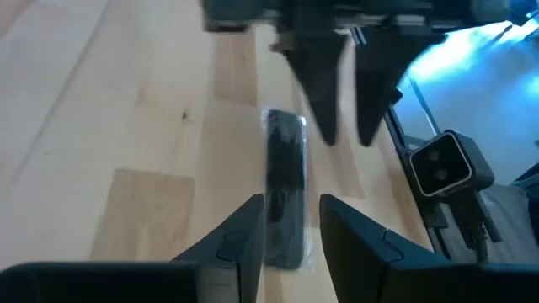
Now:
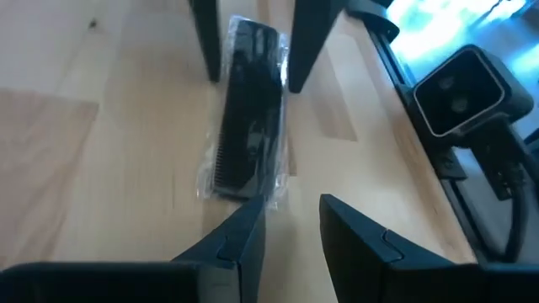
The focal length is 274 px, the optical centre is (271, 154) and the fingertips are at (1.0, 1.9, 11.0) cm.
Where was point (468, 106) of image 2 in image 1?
[447, 176]
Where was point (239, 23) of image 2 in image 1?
[269, 112]
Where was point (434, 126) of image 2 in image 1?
[423, 188]
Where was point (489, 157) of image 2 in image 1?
[461, 215]
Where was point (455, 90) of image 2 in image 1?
[439, 163]
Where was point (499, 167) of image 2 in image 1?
[468, 224]
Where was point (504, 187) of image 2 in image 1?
[471, 238]
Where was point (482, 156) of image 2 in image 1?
[457, 214]
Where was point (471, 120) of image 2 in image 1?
[449, 188]
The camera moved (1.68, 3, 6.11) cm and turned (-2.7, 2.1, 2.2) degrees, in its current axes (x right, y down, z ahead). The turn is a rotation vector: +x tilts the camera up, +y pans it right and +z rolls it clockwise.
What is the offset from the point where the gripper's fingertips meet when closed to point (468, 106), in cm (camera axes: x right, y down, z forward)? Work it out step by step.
Same point in image 1: (447, 176)
Lens distortion: small
With the camera's turn undone = (447, 176) rotated by (2.7, -2.1, -2.2) degrees = (433, 156)
Parallax in y = 156 - 106 = 50 px
Pixels from centre = 156 - 154 = 2 px
Depth = (focal length · move down - pixels from centre · move ahead) / parallax = (274 · 3 - 2 · 6.11) / 50 = (822 - 12.22) / 50 = 809.78 / 50 = 16.2 cm
Right of the camera ≈ 11.8 cm
Down from the camera ≈ -2.9 cm
From the fingertips = (right, down, depth) - fingertips = (11.8, -2.9, 16.2) - (1.0, 1.9, 11.0) = (10.8, -4.8, 5.2) cm
Is that point where the fingertips would close? no
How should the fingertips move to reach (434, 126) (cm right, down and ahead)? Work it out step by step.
Same point in image 1: (423, 188)
Lens distortion: small
With the camera's turn undone = (423, 188) rotated by (2.7, -2.1, -2.2) degrees = (410, 169)
Parallax in y = 169 - 126 = 43 px
Pixels from centre = 169 - 154 = 15 px
Depth = (focal length · move down - pixels from centre · move ahead) / parallax = (274 · 3 - 15 · 6.11) / 43 = (822 - 91.65) / 43 = 730.35 / 43 = 17.0 cm
Right of the camera = (x - centre x) · depth / focal length = (434 - 271) · 17.0 / 274 = 10.1 cm
Down from the camera = (y - centre y) · depth / focal length = (126 - 154) · 17.0 / 274 = -1.7 cm
From the fingertips = (right, down, depth) - fingertips = (10.1, -1.7, 17.0) - (1.0, 1.9, 11.0) = (9.1, -3.6, 6.0) cm
Is that point where the fingertips would close? no
